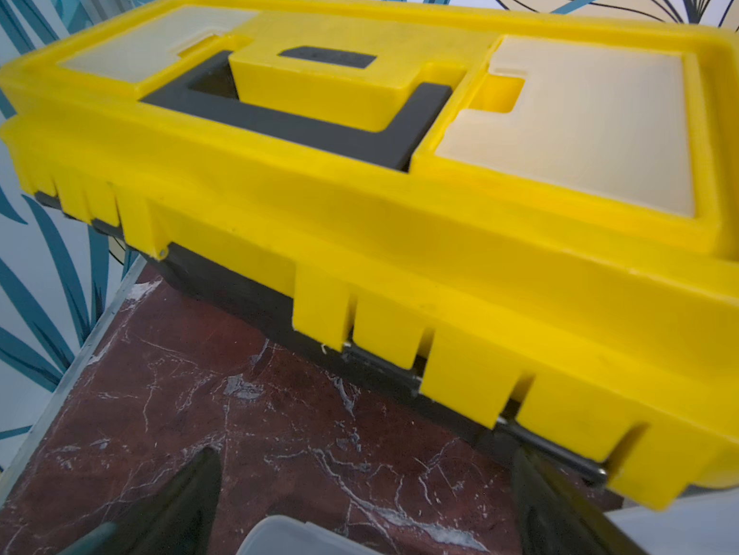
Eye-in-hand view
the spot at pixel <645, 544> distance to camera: 149 mm.
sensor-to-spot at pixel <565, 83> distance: 124 mm.
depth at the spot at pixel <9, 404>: 267 mm.
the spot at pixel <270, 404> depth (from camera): 238 mm.
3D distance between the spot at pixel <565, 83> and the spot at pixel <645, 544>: 192 mm.
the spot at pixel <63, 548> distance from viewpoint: 194 mm.
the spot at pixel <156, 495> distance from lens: 73 mm.
